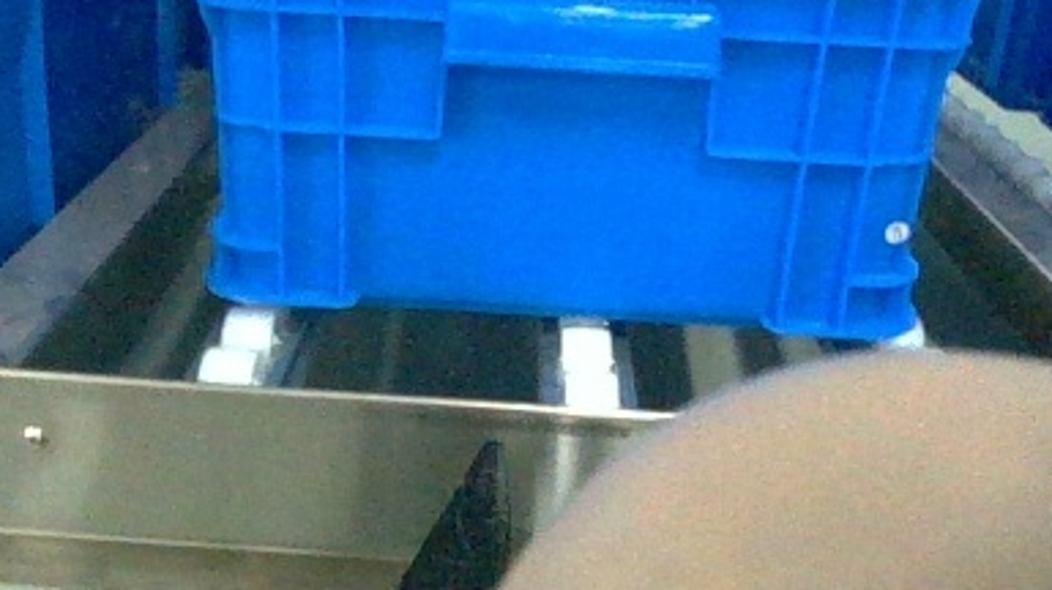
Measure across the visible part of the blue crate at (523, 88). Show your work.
Real size ≈ 28.8 cm
Edge pixels: (217, 71), (934, 112)
Size in pixels = √((934 − 217)² + (112 − 71)²) = 718 px
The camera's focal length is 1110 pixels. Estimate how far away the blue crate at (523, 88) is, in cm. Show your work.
Distance = focal length × real size / size in pixels = 1110 × 28.8 / 718 = 44.5 cm
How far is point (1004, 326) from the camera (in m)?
0.564
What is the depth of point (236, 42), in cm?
43.7
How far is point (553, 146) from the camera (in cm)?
45.5
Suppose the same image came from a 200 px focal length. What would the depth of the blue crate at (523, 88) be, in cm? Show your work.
Distance = focal length × real size / size in pixels = 200 × 28.8 / 718 = 8.0 cm
